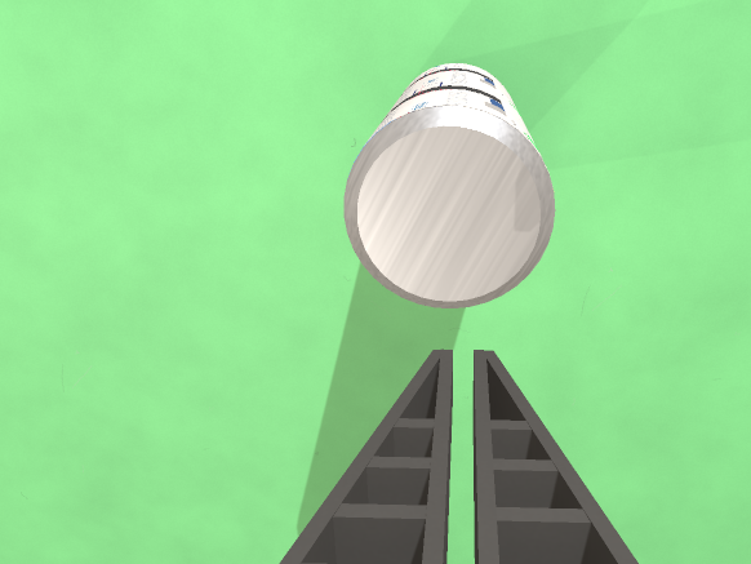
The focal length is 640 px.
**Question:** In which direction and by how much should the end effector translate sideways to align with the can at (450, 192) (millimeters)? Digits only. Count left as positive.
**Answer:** 3

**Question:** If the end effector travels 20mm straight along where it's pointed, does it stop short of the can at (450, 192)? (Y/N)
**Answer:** Y

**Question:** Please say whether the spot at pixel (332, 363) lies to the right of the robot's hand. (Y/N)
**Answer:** N

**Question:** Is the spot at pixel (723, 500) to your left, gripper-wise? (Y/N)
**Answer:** N

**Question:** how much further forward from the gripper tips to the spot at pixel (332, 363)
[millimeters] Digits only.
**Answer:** 178

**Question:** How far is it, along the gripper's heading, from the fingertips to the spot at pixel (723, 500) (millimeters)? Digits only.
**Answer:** 180

